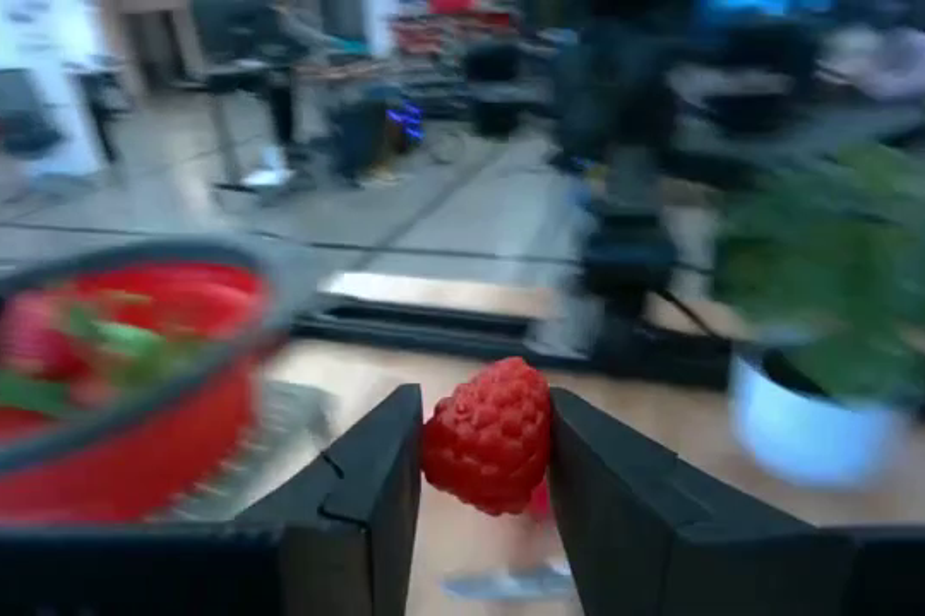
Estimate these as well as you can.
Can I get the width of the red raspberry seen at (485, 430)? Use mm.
~21 mm
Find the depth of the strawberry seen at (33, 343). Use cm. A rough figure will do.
~19 cm
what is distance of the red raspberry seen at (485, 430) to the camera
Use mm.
~94 mm
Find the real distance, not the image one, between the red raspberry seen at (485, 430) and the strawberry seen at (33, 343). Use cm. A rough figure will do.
~18 cm
